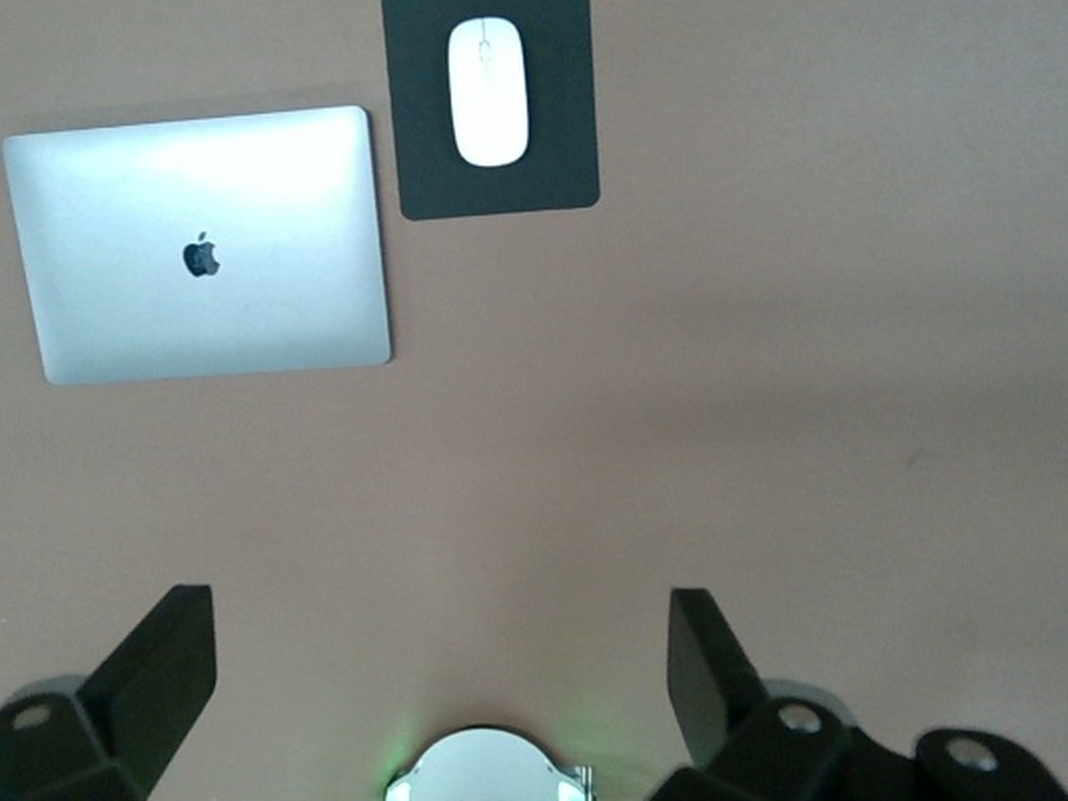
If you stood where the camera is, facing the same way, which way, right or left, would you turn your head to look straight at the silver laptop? Left
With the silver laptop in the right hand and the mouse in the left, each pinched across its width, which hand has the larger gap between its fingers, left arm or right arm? Right arm
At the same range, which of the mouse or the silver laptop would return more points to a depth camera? The silver laptop
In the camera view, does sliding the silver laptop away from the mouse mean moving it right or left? Left
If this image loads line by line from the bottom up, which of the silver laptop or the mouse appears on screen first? The silver laptop
